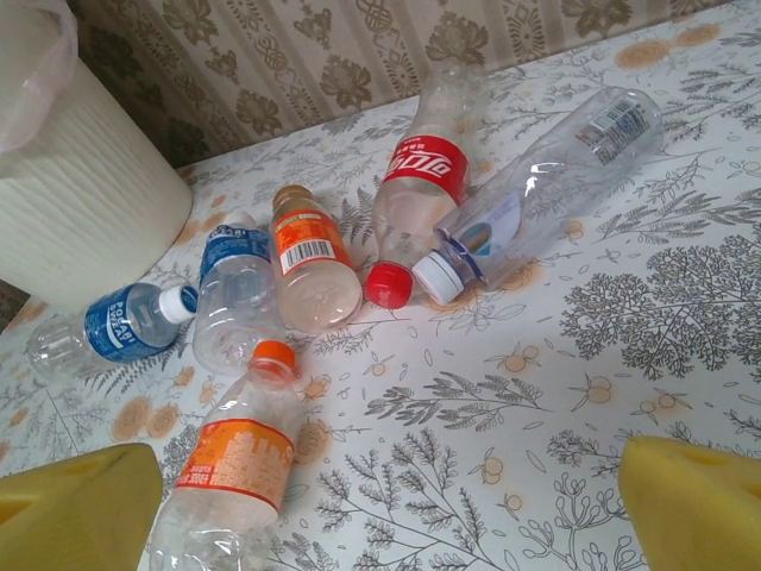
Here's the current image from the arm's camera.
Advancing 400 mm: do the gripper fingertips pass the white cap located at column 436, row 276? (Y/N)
Y.

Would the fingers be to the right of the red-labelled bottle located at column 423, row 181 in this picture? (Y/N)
N.

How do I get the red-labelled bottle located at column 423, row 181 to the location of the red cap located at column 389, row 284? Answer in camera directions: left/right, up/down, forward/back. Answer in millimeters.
Left by 24 mm, then down by 71 mm, then back by 24 mm.

